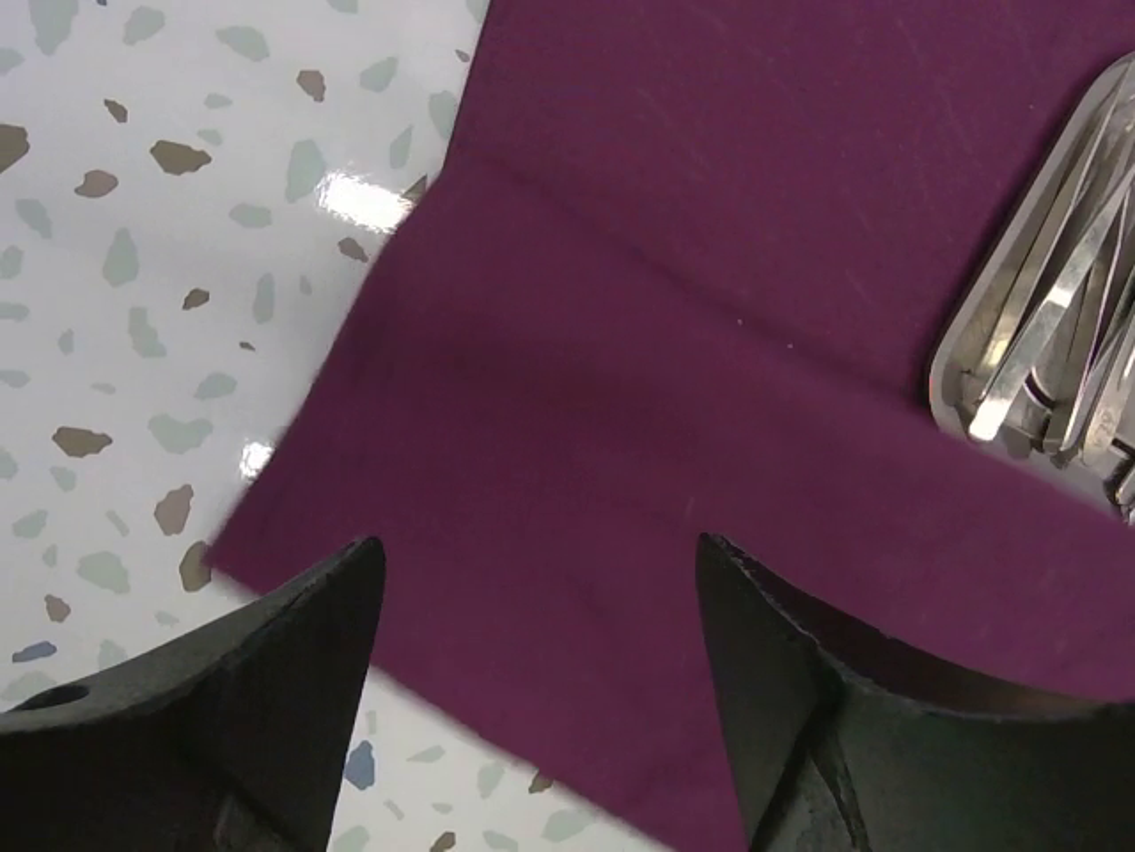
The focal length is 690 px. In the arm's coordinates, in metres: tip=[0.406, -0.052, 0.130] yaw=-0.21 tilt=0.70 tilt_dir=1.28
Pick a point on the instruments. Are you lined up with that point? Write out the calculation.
Instruments: pixel (1047, 338)
Where the gripper would land, going straight down: (531, 451)
Error right in the image ≈ 0.200 m
Error up in the image ≈ 0.046 m
Image right, in the arm's axes = (cos(yaw), sin(yaw)) = (cos(-0.21), sin(-0.21)) = (0.978, -0.208)
Image up, in the arm's axes = (-sin(yaw), cos(yaw)) = (0.208, 0.978)
Move = error right × image right + error up × image up = 0.200 × (0.978, -0.208) + 0.046 × (0.208, 0.978) = (0.205, 0.003) m
Goal = tip + move = (0.406, -0.052) + (0.205, 0.003) = (0.611, -0.049) m
Length of the move = √(0.205² + 0.003²) = 0.205 m
Lined up (within 0.02 m)? 0.205 ≥ 0.02, so no
